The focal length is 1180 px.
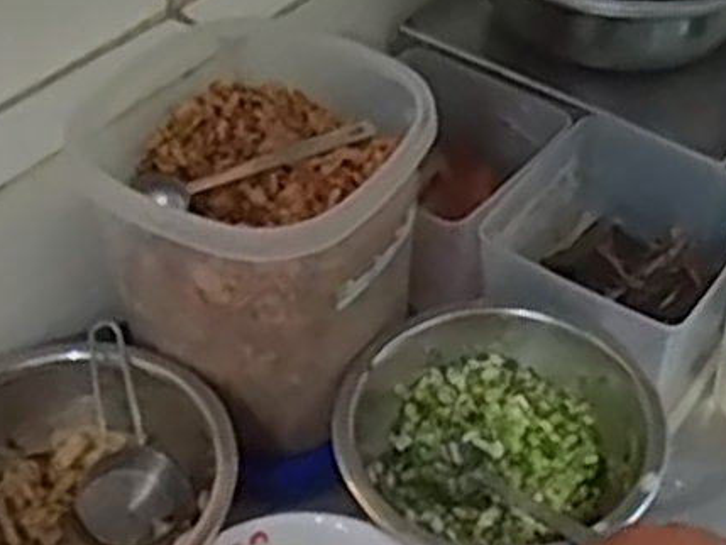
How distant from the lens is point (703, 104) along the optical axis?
81.7 cm

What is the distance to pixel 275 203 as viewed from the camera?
2.032 feet

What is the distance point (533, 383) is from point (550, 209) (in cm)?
13.2

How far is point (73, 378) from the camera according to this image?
66.3 centimetres

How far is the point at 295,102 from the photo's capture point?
0.672 m

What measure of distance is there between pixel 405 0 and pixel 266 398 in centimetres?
31.6

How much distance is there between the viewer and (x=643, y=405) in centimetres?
61.4

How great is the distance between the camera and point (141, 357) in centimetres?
64.9

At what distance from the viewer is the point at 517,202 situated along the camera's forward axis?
691 millimetres

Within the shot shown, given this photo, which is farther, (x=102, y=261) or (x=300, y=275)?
(x=102, y=261)

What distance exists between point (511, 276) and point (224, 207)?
0.559ft

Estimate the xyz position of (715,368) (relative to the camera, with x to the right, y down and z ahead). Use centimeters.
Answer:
(21.2, 5.8, 69.6)

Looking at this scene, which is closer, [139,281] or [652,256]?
[139,281]

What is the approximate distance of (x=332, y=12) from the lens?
781 millimetres

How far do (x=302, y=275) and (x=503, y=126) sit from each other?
0.264m

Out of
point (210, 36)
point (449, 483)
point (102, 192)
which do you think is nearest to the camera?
point (102, 192)

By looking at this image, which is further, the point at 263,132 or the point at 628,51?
the point at 628,51

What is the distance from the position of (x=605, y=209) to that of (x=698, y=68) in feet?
0.415

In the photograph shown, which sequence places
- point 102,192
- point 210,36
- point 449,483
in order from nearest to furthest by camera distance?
point 102,192, point 449,483, point 210,36

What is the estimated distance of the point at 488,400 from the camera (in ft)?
2.155

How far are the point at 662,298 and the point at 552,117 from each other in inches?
5.54

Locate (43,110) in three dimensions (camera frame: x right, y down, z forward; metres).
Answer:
(-0.177, -0.091, 0.681)

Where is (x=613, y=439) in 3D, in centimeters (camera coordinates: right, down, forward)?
(13.7, 9.2, 64.1)
